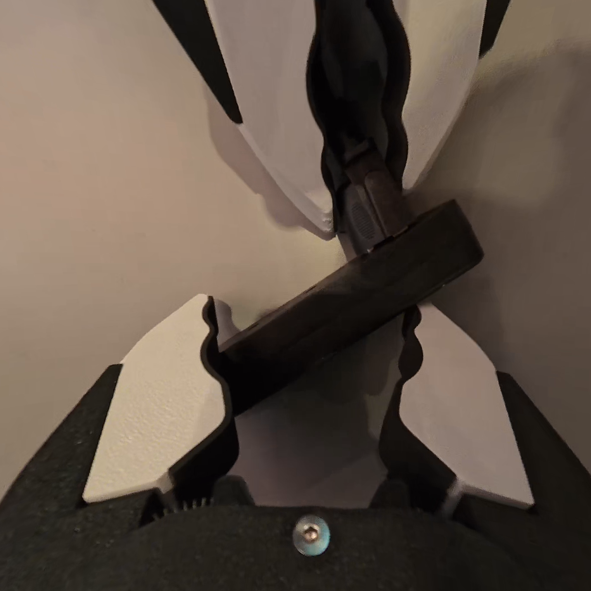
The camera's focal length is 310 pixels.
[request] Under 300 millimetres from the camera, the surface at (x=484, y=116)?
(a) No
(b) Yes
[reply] b
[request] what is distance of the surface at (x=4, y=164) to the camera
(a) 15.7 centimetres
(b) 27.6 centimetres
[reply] a
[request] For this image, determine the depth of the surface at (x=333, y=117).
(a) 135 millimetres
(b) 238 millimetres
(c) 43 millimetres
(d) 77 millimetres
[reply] a
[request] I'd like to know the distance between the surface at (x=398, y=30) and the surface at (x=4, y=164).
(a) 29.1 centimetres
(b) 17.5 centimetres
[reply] b
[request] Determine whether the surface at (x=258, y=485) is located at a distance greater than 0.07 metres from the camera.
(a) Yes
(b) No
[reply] a
